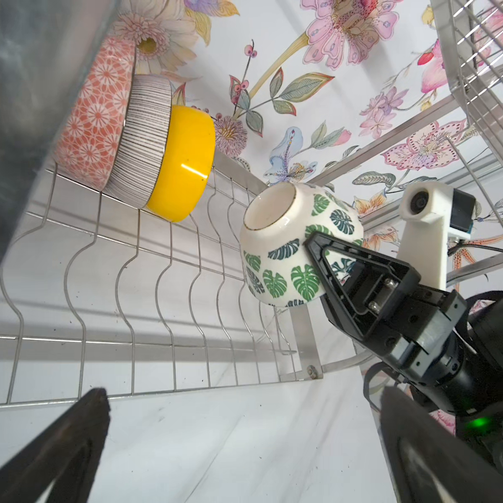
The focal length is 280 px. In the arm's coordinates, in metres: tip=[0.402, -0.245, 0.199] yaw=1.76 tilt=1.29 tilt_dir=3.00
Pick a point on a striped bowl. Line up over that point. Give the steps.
Striped bowl: at (143, 139)
Where the gripper would land: (42, 447)
Error right in the picture ~ -0.040 m (measured parallel to the ground, though from here the point appears right of the landing spot)
Error up in the picture ~ 0.173 m
Picture right, in the arm's axes = (cos(yaw), sin(yaw)) = (cos(1.76), sin(1.76)) = (-0.188, 0.982)
Picture up, in the arm's axes = (-sin(yaw), cos(yaw)) = (-0.982, -0.188)
Move = error right * picture right + error up * picture up = -0.040 * (-0.188, 0.982) + 0.173 * (-0.982, -0.188) = (-0.162, -0.072) m
Goal = tip + move = (0.402, -0.245) + (-0.162, -0.072) = (0.240, -0.317) m
Distance to move = sqrt((-0.162)**2 + (-0.072)**2) = 0.177 m
Lined up before moving (within 0.02 m)? 0.177 >= 0.02, so no
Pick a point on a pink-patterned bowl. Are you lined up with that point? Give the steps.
Pink-patterned bowl: at (96, 117)
Where the gripper would land: (42, 447)
Error right in the picture ~ -0.073 m (measured parallel to the ground, though from here the point appears right of the landing spot)
Error up in the picture ~ 0.162 m
Picture right, in the arm's axes = (cos(yaw), sin(yaw)) = (cos(1.76), sin(1.76)) = (-0.188, 0.982)
Picture up, in the arm's axes = (-sin(yaw), cos(yaw)) = (-0.982, -0.188)
Move = error right * picture right + error up * picture up = -0.073 * (-0.188, 0.982) + 0.162 * (-0.982, -0.188) = (-0.145, -0.102) m
Goal = tip + move = (0.402, -0.245) + (-0.145, -0.102) = (0.257, -0.347) m
Distance to move = sqrt((-0.145)**2 + (-0.102)**2) = 0.177 m
Lined up (within 0.02 m)? 0.177 >= 0.02, so no
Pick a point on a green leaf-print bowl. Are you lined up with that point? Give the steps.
Green leaf-print bowl: at (281, 245)
Where the gripper would land: (42, 447)
Error right in the picture ~ 0.066 m
Error up in the picture ~ 0.114 m
Picture right, in the arm's axes = (cos(yaw), sin(yaw)) = (cos(1.76), sin(1.76)) = (-0.188, 0.982)
Picture up, in the arm's axes = (-sin(yaw), cos(yaw)) = (-0.982, -0.188)
Move = error right * picture right + error up * picture up = 0.066 * (-0.188, 0.982) + 0.114 * (-0.982, -0.188) = (-0.124, 0.043) m
Goal = tip + move = (0.402, -0.245) + (-0.124, 0.043) = (0.278, -0.202) m
Distance to move = sqrt((-0.124)**2 + 0.043**2) = 0.131 m
Lined up (within 0.02 m)? 0.131 >= 0.02, so no
